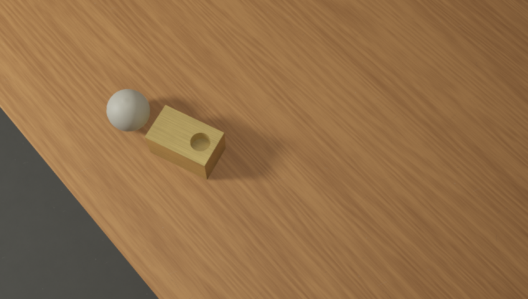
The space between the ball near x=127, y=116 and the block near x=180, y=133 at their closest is 2 cm.
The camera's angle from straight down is 24 deg.
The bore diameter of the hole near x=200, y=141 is 3 cm.
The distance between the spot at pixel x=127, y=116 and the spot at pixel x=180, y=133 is 9 cm.
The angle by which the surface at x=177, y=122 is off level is 0 deg.
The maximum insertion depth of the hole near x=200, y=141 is 2 cm.
